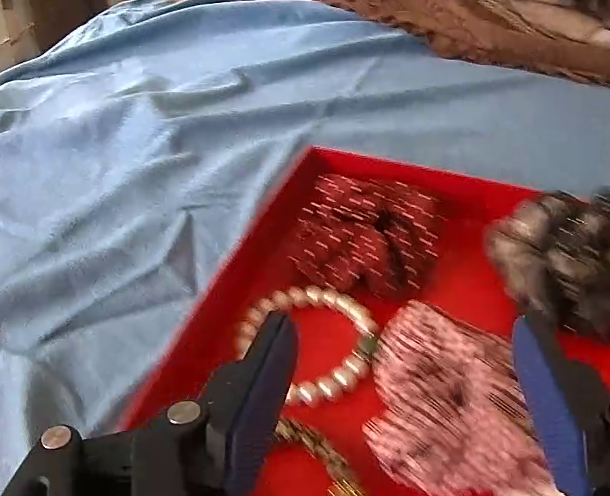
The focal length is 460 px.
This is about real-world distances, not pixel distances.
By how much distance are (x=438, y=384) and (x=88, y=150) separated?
13.56 inches

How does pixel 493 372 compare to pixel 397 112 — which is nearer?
pixel 493 372

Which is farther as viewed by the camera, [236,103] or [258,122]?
[236,103]

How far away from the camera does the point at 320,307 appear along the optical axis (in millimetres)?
242

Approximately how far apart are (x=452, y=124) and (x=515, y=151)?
0.063 metres

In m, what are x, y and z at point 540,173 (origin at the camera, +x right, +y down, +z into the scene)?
(0.184, -0.057, 0.324)

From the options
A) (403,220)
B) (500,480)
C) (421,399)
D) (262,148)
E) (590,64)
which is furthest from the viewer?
(590,64)

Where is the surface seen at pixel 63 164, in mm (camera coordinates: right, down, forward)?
(-217, -65, 363)

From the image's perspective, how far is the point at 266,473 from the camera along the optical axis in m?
0.178

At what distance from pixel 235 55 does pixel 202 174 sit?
22.6cm

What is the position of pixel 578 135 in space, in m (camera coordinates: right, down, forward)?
(0.251, -0.103, 0.363)

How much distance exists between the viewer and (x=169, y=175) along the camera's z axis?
0.338 meters

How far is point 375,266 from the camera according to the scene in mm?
231

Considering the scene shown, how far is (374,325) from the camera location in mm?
225

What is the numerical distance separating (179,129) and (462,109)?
0.257 metres

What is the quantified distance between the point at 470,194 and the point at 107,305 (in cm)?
23.1

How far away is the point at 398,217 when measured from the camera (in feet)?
0.816

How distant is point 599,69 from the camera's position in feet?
1.446

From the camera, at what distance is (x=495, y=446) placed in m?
0.153

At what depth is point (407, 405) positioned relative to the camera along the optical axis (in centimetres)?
16.9

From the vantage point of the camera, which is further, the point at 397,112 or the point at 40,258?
the point at 397,112

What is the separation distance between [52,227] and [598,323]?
1.152ft

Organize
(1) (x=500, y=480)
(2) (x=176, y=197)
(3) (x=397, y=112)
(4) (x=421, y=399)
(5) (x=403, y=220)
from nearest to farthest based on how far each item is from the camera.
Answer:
1. (1) (x=500, y=480)
2. (4) (x=421, y=399)
3. (5) (x=403, y=220)
4. (2) (x=176, y=197)
5. (3) (x=397, y=112)
